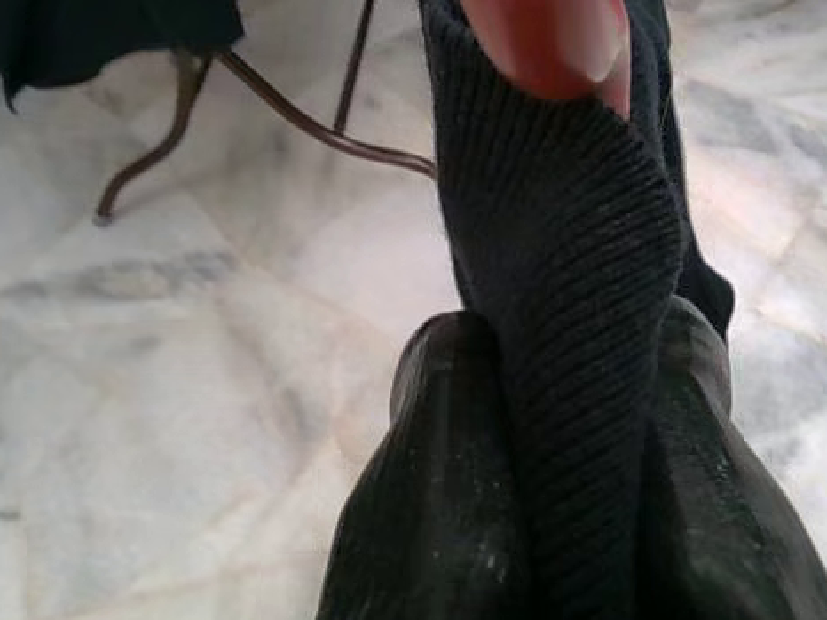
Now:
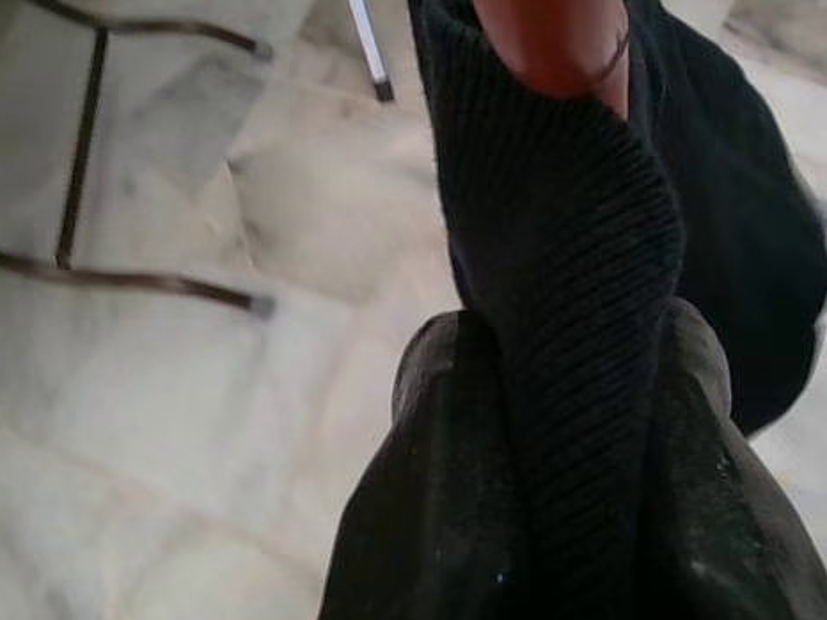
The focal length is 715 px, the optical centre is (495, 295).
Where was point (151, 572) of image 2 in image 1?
[372, 388]
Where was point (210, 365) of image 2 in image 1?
[435, 239]
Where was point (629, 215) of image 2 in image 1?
on the gripper
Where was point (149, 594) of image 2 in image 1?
[369, 404]
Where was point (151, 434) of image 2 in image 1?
[381, 284]
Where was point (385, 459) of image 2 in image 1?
on the gripper
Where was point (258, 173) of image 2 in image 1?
hidden
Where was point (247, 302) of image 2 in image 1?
hidden
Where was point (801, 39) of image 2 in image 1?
out of view
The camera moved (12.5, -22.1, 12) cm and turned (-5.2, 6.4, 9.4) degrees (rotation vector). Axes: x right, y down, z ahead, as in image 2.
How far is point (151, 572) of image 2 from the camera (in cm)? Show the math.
Match in image 1: (372, 388)
Lens distortion: small
Without the rotation = (372, 388) rotated by (5.2, -6.4, -9.4) degrees = (302, 350)
Shift in y = 350 - 572 = -222 px
Pixels from centre = 350 - 295 = 55 px
Depth = (focal length × move down - pixels from centre × move ahead) / shift = (715 × (-22.1) - 55 × 12) / (-222) = (-15801.5 - 660) / (-222) = -16461.5 / (-222) = 74.2 cm
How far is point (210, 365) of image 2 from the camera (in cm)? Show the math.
Match in image 1: (435, 239)
Lens distortion: small
Without the rotation = (435, 239) rotated by (5.2, -6.4, -9.4) degrees = (339, 189)
Shift in y = 189 - 365 = -176 px
Pixels from centre = 189 - 295 = -106 px
Depth = (focal length × move down - pixels from centre × move ahead) / shift = (715 × (-22.1) - (-106) × 12) / (-176) = (-15801.5 - (-1272)) / (-176) = -14529.5 / (-176) = 82.6 cm
